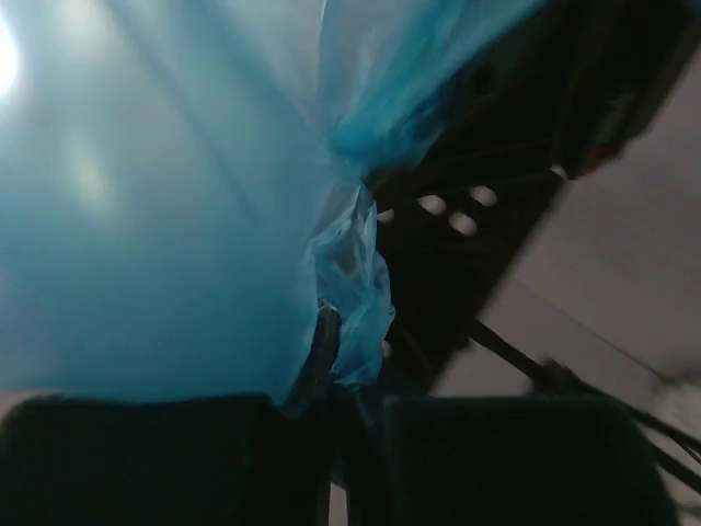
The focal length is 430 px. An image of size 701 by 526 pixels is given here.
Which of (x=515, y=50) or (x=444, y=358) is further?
(x=444, y=358)

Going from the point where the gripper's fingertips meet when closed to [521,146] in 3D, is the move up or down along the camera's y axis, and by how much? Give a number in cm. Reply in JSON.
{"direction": "up", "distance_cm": 6.2}

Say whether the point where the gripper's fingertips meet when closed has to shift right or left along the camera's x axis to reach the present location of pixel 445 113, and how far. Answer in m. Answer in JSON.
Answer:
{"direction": "right", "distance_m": 0.036}

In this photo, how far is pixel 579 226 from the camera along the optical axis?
66.7 cm

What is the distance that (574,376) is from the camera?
1.604 ft

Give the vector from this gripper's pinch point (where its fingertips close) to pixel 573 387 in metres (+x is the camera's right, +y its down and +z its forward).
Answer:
(0.258, 0.116, 0.323)

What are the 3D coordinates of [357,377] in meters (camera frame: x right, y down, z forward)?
(0.003, 0.023, 0.089)

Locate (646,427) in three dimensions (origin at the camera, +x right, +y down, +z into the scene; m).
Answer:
(0.328, 0.173, 0.456)

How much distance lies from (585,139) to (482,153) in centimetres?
3.5

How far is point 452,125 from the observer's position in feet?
0.479

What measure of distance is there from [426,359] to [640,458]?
442mm

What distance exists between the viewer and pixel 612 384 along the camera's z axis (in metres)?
0.768

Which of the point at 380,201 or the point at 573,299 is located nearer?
the point at 380,201

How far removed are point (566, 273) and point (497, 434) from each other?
2.671 feet

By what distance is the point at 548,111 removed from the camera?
0.140 m

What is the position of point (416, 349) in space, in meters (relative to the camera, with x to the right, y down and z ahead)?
(0.081, 0.088, 0.463)

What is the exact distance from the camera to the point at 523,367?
0.510 metres

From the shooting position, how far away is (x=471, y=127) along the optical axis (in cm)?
16.0

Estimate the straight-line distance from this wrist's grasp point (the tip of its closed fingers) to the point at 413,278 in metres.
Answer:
0.341

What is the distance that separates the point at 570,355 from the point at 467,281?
440 mm

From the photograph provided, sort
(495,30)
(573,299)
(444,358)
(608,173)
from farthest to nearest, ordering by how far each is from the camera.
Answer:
(573,299) → (608,173) → (444,358) → (495,30)

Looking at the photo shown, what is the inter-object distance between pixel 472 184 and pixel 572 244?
24.10 inches

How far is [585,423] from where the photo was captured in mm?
33

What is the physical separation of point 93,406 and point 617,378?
927mm

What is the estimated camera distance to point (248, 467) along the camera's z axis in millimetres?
31

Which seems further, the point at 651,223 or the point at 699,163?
the point at 651,223

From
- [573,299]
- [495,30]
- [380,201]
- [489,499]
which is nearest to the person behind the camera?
[489,499]
